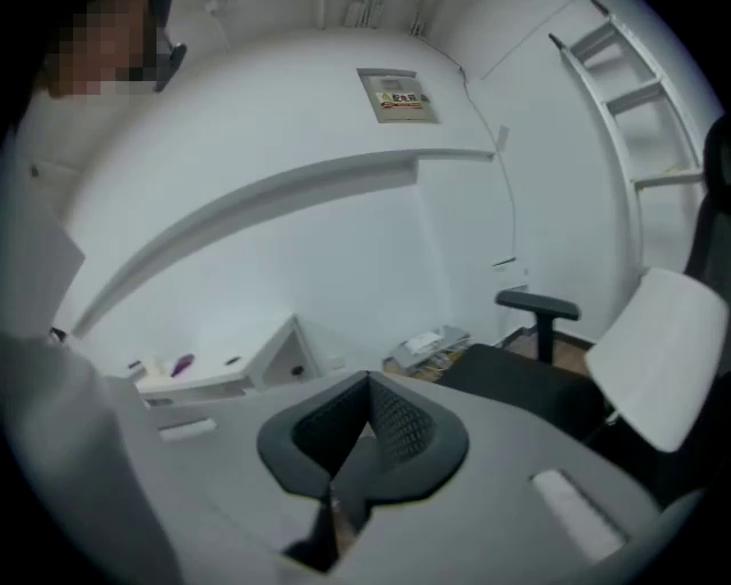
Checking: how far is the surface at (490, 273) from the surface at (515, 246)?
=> 0.299 metres
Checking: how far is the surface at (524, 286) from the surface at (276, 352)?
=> 1.565 metres
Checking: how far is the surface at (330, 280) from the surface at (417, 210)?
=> 0.679 metres
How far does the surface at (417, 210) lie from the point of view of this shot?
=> 0.993 metres
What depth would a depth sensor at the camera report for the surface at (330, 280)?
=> 0.962 metres
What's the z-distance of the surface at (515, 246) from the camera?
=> 0.990 metres
